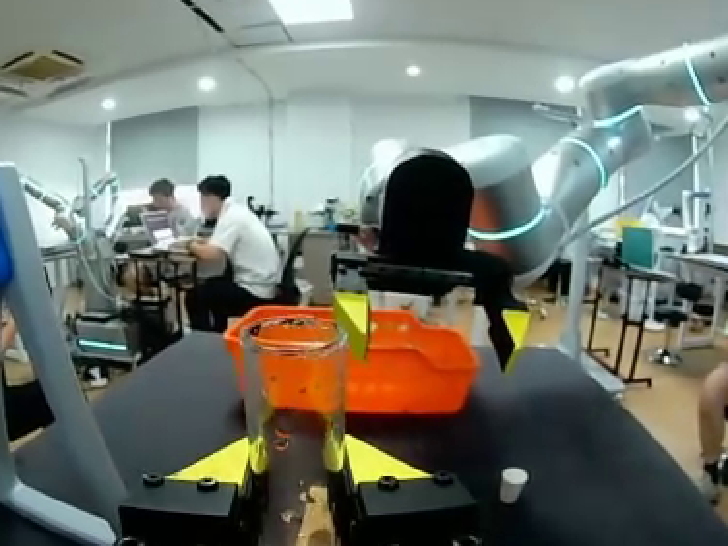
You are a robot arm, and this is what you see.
- Estimate the camera's range to the spot at (x=332, y=88).
- It's roughly 4850 mm from the lens.
- Measure the spot at (x=595, y=469) to the spot at (x=508, y=142), straight line.
- Roughly 361 mm.
- Between the spot at (x=353, y=328) and the spot at (x=303, y=190), how far is it?
- About 5190 mm.
- Which of the spot at (x=595, y=469) and the spot at (x=303, y=190) is at the greater distance from the camera?
- I'd go with the spot at (x=303, y=190).
- What's farther from the viewpoint: the spot at (x=353, y=328) or the spot at (x=392, y=2)?
- The spot at (x=392, y=2) is further.
- Range to the spot at (x=508, y=142)?
- Somewhere near 438 mm.
- Give the depth of the spot at (x=0, y=419) relative to the camera.
- The camera is 204 mm from the spot at (x=0, y=419).
